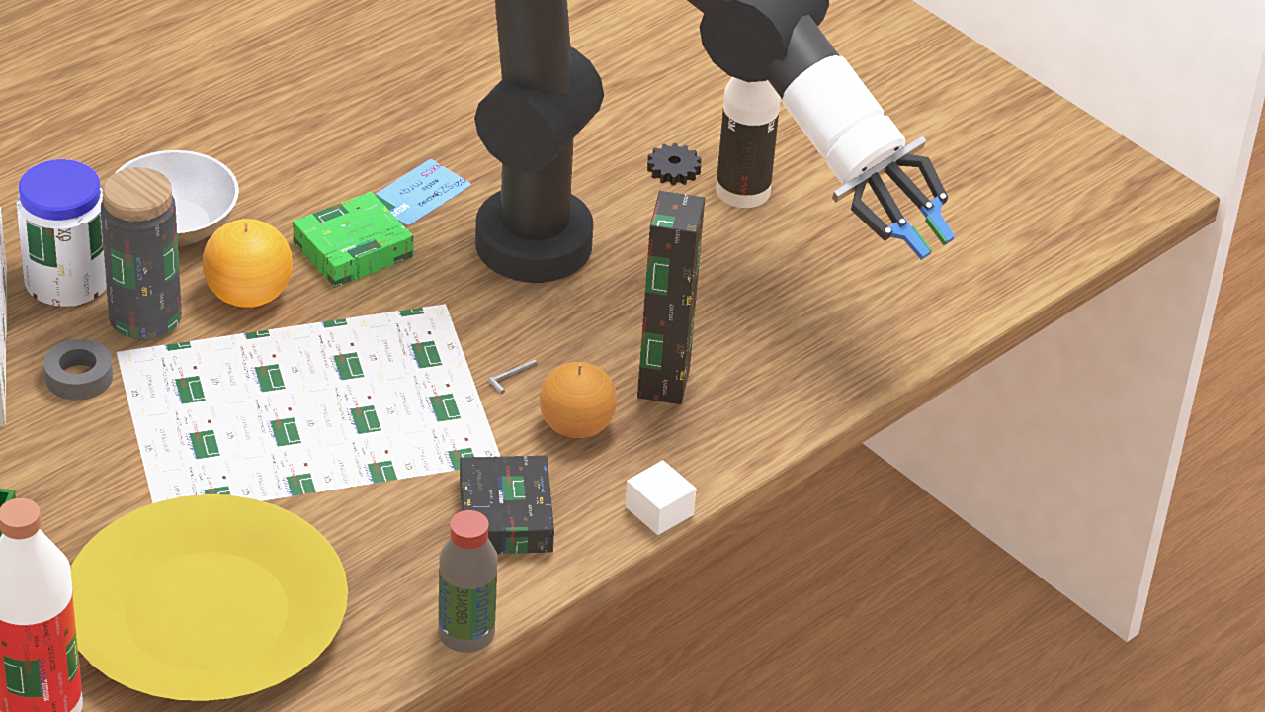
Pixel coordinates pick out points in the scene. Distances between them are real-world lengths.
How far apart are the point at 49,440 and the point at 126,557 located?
0.548 ft

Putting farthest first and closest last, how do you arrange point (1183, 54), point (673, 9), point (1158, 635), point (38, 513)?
point (1158, 635)
point (673, 9)
point (1183, 54)
point (38, 513)

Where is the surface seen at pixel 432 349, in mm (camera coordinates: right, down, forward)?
(-177, -6, 2816)

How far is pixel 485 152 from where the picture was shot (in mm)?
3027

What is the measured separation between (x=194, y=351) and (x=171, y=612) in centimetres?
31.7

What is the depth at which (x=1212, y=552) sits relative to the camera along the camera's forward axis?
355.2cm

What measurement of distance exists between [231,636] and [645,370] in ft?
1.473

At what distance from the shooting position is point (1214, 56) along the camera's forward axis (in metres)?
2.960

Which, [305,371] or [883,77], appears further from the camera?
[883,77]

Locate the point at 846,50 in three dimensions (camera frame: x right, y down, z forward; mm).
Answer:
(214, -305, 3178)

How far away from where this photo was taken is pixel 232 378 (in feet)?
9.104

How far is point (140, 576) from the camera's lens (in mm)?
2588

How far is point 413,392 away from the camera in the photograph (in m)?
2.774

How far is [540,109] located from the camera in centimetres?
276.1

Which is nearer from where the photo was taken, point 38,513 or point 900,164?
point 38,513

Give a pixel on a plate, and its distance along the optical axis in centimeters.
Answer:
[207, 597], 257.5 centimeters

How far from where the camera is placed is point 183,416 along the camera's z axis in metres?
2.736

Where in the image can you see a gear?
(674, 164)

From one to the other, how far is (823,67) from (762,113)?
0.711 feet
